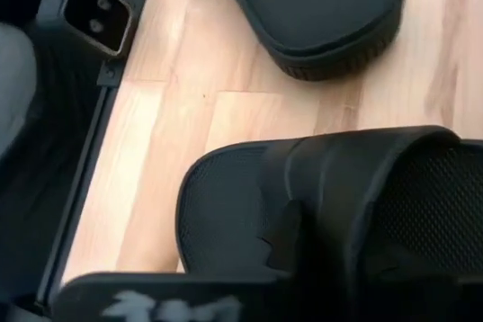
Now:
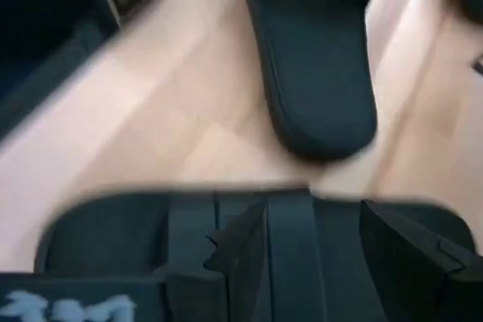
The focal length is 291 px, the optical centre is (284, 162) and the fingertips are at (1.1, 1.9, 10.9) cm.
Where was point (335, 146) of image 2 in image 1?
[341, 41]
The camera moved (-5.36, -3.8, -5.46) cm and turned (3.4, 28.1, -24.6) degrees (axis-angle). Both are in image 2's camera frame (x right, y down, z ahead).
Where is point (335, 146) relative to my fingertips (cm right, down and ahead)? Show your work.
In image 1: (341, 41)
Lens distortion: small
Corrected for the turn = (341, 41) rotated by (-3.4, -28.1, 24.6) degrees = (241, 65)
Shift in x = 241 - 335 = -94 px
Pixels from centre = 241 - 284 = -43 px
Depth = (focal length * move right - pixels from centre * move ahead) / shift = (291 * (-5.36) - (-43) * (-5.46)) / (-94) = (-1559.76 - 234.78) / (-94) = -1794.54 / (-94) = 19.1 cm
Right of the camera = (x - centre x) * depth / focal length = (335 - 284) * 19.1 / 291 = 3.3 cm
Down from the camera = (y - centre y) * depth / focal length = (146 - 162) * 19.1 / 291 = -1.1 cm
From the fingertips = (right, down, depth) - fingertips = (3.3, -1.1, 19.1) - (1.1, 1.9, 10.9) = (2.2, -3.0, 8.2) cm
Would the fingertips close on that exact spot? no
